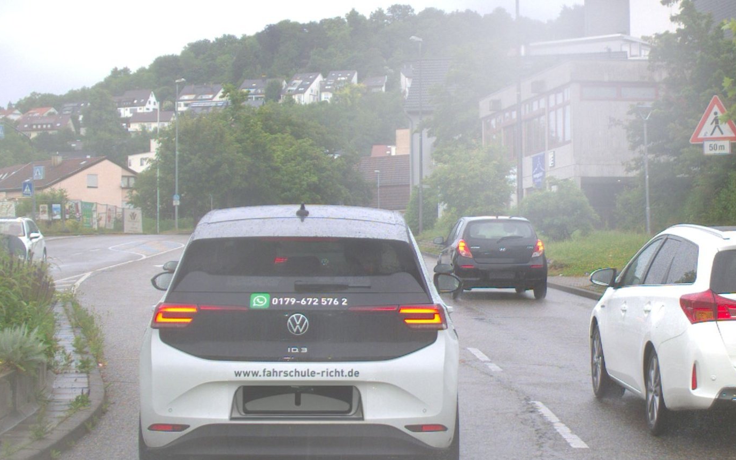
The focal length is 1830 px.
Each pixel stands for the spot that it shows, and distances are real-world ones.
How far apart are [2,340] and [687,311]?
4749 millimetres

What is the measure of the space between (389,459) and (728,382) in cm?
303

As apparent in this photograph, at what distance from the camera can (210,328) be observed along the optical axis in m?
9.28

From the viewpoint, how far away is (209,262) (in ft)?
31.2

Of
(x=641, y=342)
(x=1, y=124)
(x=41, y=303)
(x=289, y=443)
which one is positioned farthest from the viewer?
(x=1, y=124)

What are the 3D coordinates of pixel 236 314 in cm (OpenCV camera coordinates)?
(-66, 42, 918)

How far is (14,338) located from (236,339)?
3.69 metres

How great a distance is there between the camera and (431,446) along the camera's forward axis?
923 centimetres

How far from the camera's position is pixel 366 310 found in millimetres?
9296

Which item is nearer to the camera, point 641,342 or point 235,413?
point 235,413

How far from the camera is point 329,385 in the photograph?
30.1 ft

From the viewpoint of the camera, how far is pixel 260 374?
9221mm

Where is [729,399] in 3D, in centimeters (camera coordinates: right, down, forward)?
(222, 104, 1124)

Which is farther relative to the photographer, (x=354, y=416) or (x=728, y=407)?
(x=728, y=407)

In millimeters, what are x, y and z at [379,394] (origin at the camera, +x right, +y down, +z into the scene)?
(58, 819, 9199)

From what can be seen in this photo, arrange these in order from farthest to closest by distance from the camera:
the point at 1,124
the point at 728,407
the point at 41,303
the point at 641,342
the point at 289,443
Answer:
the point at 1,124 → the point at 41,303 → the point at 641,342 → the point at 728,407 → the point at 289,443

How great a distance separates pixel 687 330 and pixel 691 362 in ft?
1.06

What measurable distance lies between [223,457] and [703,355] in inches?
142

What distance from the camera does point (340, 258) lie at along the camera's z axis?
929 cm

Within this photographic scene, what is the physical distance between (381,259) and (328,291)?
36 cm

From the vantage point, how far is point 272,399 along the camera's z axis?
9.21 meters

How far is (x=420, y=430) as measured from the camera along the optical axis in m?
9.26

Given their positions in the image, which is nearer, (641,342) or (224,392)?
(224,392)
